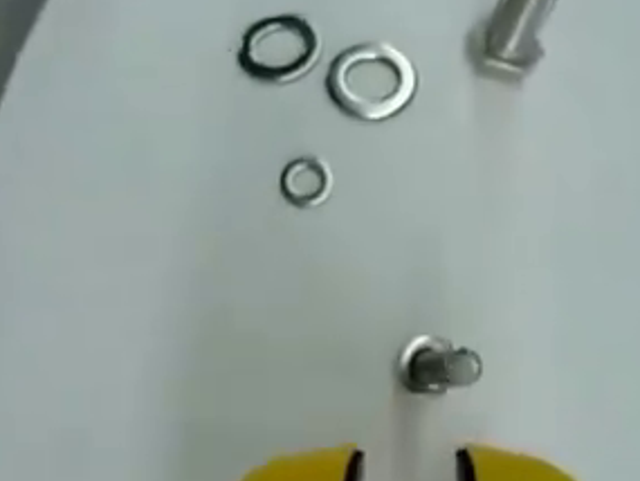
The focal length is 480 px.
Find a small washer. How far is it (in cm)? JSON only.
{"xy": [367, 52], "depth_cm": 18.4}
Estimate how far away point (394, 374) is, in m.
0.154
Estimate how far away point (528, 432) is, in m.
0.152
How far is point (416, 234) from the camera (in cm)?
16.7
